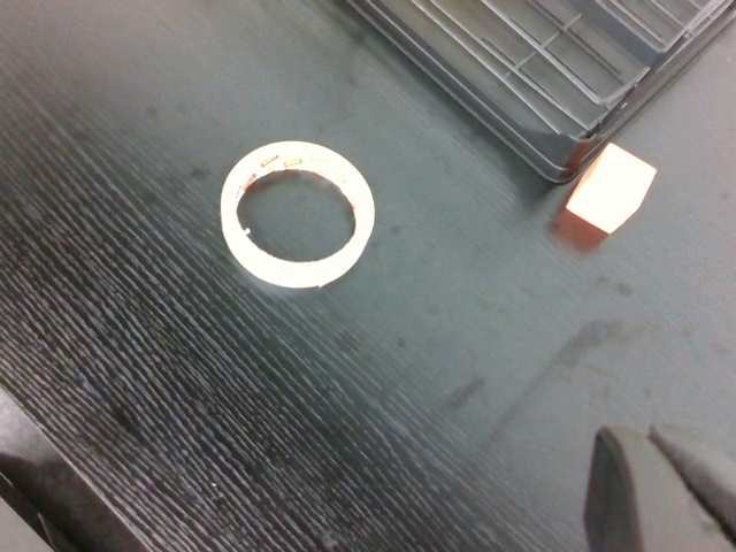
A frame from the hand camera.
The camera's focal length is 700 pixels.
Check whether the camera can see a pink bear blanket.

no

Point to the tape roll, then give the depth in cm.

(297,215), 45 centimeters

